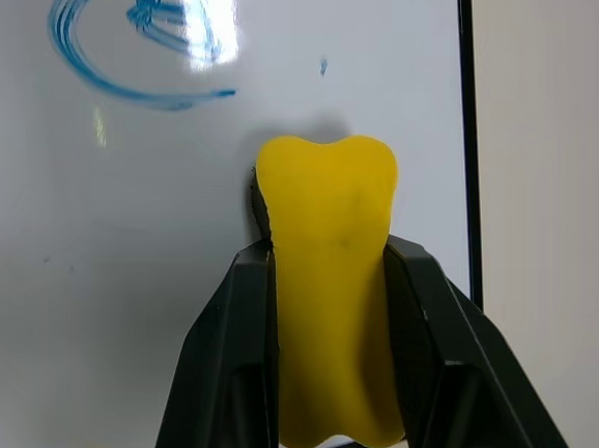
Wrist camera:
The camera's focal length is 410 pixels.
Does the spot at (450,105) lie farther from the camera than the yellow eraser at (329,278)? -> yes
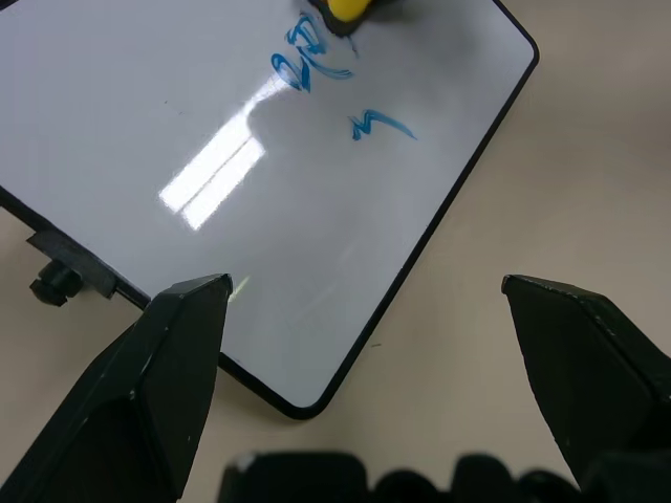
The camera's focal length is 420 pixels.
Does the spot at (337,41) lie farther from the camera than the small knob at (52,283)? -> yes
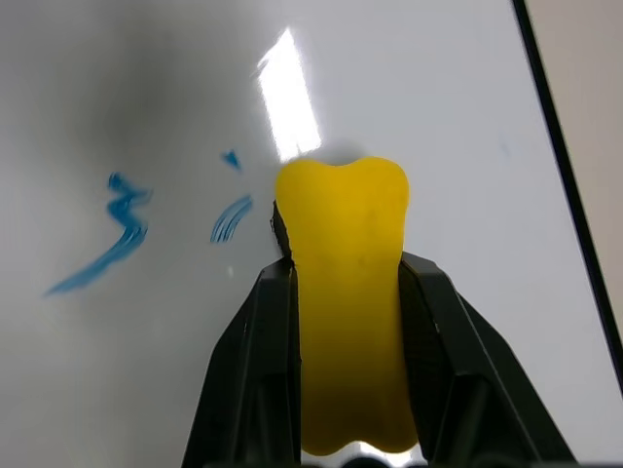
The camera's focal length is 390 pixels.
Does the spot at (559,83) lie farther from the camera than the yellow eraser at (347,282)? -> yes
